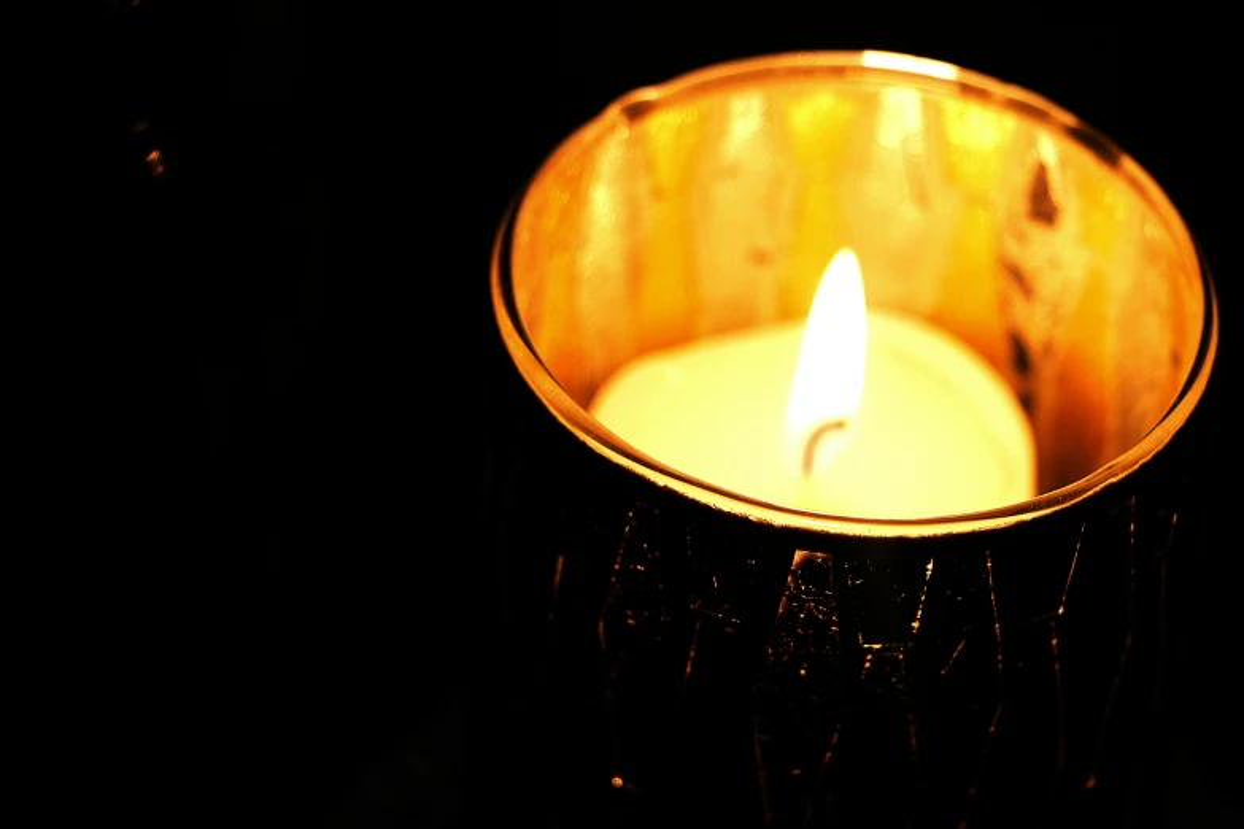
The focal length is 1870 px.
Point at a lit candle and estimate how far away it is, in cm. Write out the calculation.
Pixel: (831, 412)
Edge pixels: (599, 389), (1031, 434)
Apparent size = √((1031 − 599)² + (434 − 389)²) = 434 px
True size ≈ 4.2 cm
Depth = focal length × true size ÷ apparent size = 1870 × 4.2 ÷ 434 = 18.1 cm
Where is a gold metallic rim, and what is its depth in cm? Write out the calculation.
Pixel: (828, 521)
Edge pixels: (491, 293), (1216, 312)
Apparent size = √((1216 − 491)² + (312 − 293)²) = 725 px
True size ≈ 5.4 cm
Depth = focal length × true size ÷ apparent size = 1870 × 5.4 ÷ 725 = 13.9 cm
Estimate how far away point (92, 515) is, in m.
0.168
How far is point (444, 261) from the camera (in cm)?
21.5
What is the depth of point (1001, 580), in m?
0.133
